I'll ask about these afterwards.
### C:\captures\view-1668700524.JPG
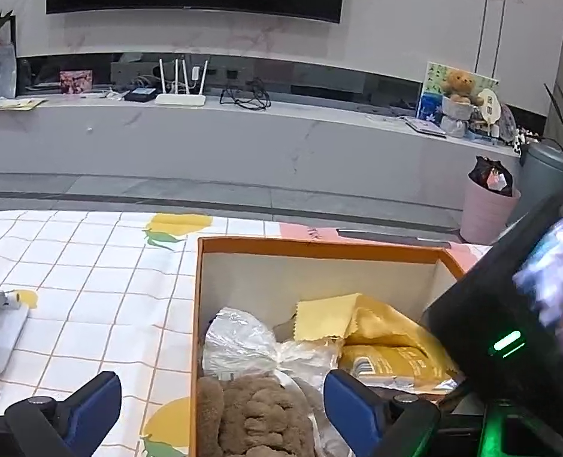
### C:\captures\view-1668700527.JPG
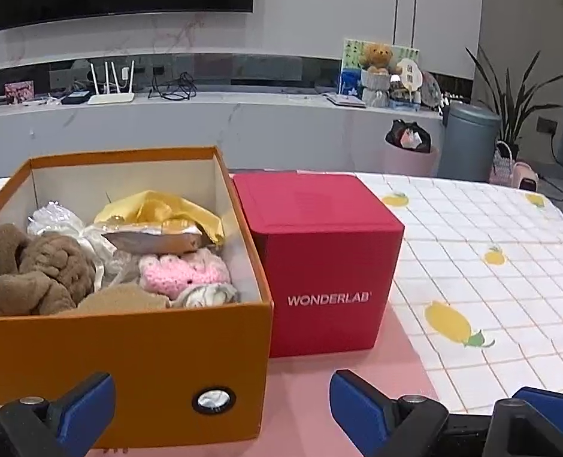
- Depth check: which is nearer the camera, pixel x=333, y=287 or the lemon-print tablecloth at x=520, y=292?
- pixel x=333, y=287
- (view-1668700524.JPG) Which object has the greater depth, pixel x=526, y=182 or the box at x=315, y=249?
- pixel x=526, y=182
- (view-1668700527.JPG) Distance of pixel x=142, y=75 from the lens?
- about 1903 millimetres
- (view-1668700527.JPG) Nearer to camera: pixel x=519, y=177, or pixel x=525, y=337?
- pixel x=525, y=337
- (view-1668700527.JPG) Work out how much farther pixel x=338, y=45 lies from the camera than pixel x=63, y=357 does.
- about 1768 millimetres
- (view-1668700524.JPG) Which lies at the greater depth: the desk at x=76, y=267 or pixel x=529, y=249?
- the desk at x=76, y=267
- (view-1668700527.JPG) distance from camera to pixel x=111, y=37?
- about 1798 millimetres
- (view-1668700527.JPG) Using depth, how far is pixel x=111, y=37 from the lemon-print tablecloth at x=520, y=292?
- about 1926 millimetres
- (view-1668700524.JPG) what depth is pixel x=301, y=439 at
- about 268 millimetres
